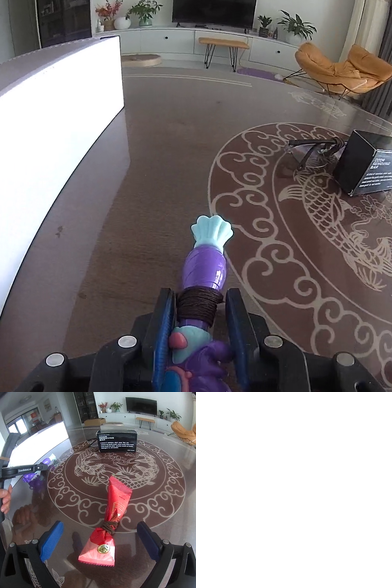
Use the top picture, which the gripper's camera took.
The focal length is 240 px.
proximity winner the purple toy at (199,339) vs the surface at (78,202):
The purple toy at (199,339).
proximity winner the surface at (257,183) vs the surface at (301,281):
The surface at (301,281).
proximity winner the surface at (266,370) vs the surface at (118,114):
The surface at (266,370).
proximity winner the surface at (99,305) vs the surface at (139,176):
The surface at (99,305).
